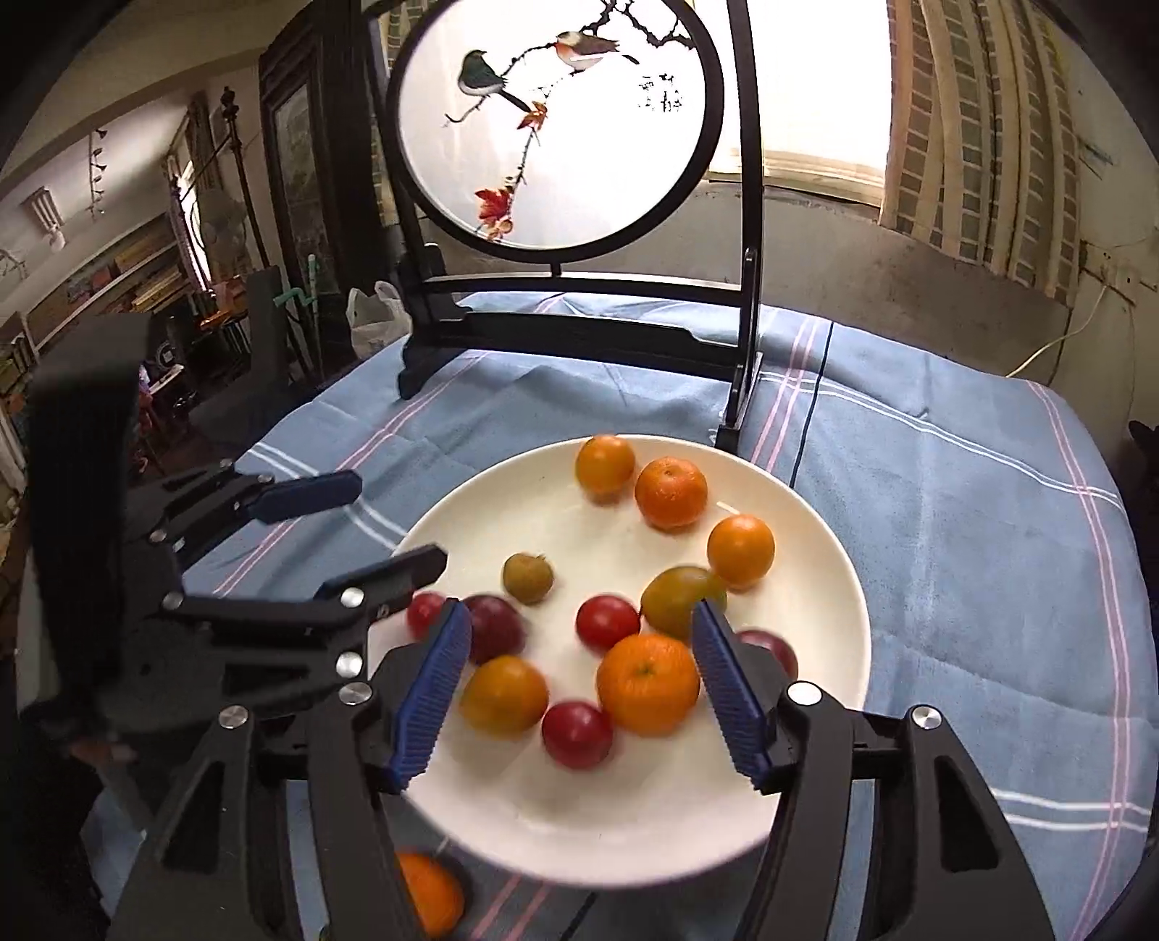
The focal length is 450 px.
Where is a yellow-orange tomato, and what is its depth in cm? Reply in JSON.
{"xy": [605, 462], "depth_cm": 27.1}
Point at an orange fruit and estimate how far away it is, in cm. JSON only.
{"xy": [645, 681], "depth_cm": 16.6}
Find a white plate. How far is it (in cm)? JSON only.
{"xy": [666, 808], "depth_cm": 15.3}
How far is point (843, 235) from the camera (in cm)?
70.2
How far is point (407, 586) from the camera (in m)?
0.143
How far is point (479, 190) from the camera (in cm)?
32.1
